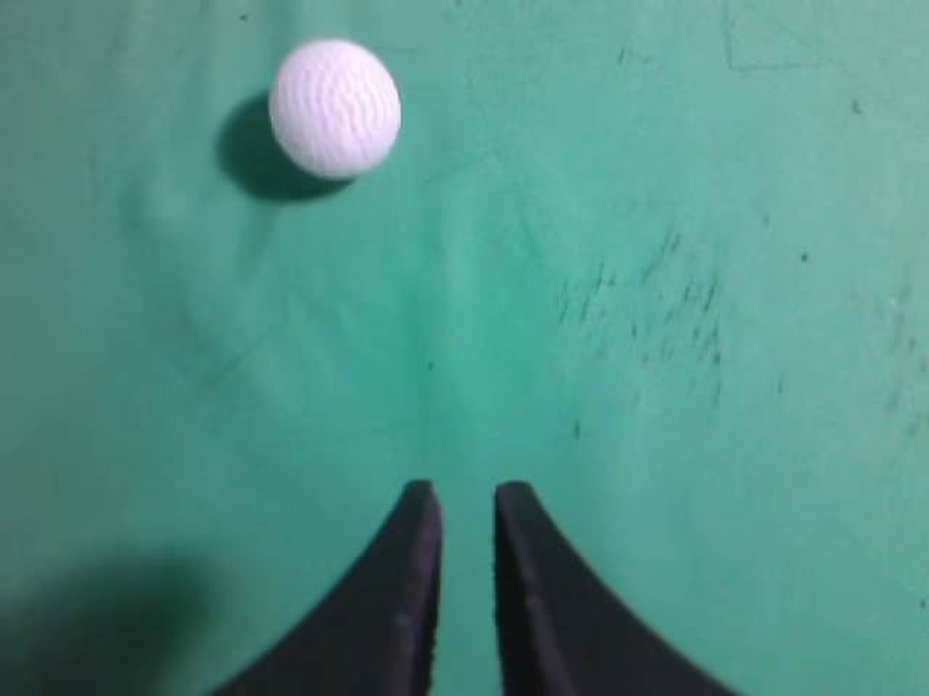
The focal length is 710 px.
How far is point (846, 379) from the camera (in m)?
0.23
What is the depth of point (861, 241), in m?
0.24
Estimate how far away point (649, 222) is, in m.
0.24
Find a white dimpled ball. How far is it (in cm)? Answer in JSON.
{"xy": [334, 105], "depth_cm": 20.4}
